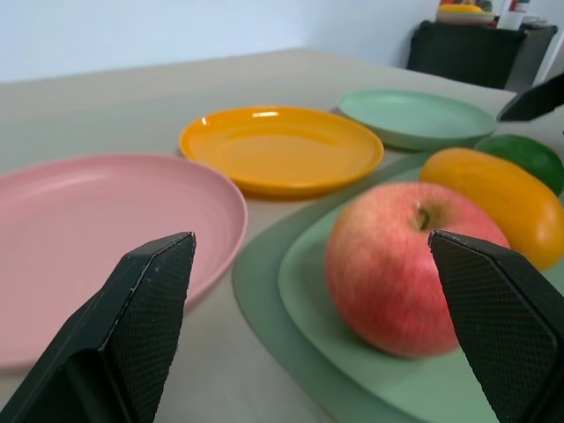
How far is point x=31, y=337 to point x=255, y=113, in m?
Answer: 0.323 m.
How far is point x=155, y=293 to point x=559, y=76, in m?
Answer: 0.346 m.
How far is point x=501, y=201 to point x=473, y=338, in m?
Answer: 0.139 m.
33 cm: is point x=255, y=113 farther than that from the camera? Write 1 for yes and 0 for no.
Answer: 1
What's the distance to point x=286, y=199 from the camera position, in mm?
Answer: 270 mm.
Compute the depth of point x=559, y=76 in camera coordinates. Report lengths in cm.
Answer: 27.6 cm.
